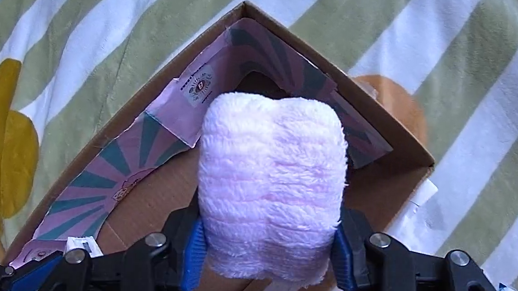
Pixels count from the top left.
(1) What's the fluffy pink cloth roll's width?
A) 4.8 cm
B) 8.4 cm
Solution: A
